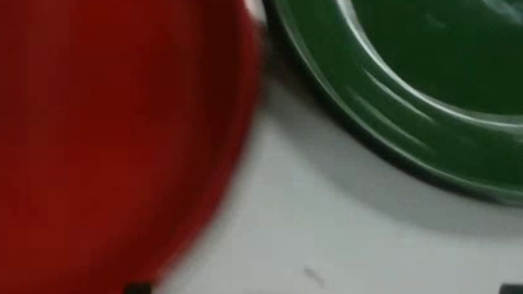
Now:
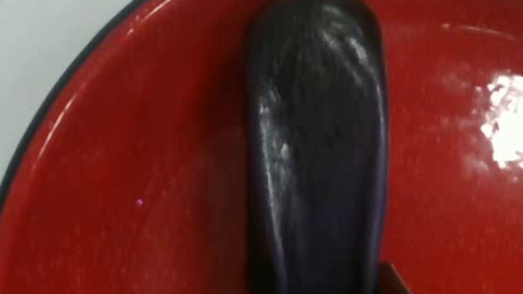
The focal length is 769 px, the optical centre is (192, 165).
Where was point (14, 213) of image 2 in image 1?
out of view
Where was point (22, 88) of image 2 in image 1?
out of view
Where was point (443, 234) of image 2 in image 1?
out of view
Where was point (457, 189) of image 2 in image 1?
out of view
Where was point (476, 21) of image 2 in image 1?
out of view
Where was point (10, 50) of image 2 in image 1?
out of view
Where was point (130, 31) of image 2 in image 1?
out of view
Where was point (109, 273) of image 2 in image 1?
out of view
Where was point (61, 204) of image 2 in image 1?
out of view
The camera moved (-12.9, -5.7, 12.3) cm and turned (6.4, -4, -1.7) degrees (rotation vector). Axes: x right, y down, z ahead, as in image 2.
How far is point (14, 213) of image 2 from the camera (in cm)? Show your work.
Same point in image 1: out of view, so can't triangulate
Depth ≈ 20.7 cm
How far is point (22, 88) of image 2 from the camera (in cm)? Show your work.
Same point in image 1: out of view, so can't triangulate
Depth ≈ 25.2 cm
